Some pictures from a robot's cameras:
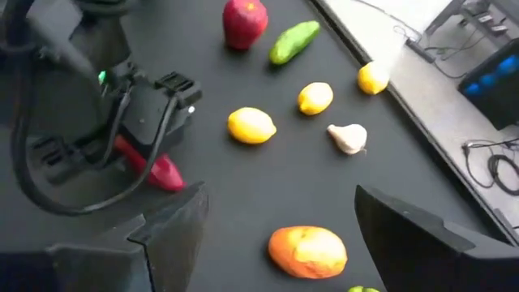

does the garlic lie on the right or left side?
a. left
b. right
b
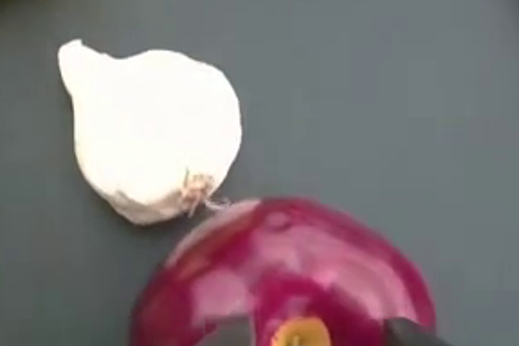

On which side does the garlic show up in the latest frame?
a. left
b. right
a
